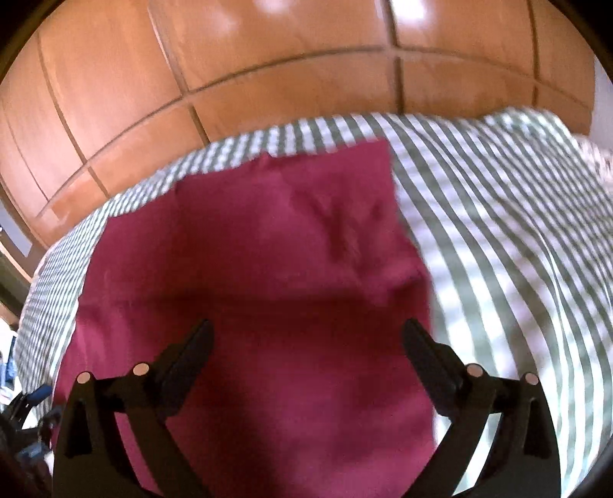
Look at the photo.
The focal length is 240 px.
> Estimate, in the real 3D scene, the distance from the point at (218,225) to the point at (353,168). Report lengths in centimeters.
13.8 cm
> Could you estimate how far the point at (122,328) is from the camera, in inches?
6.8 in
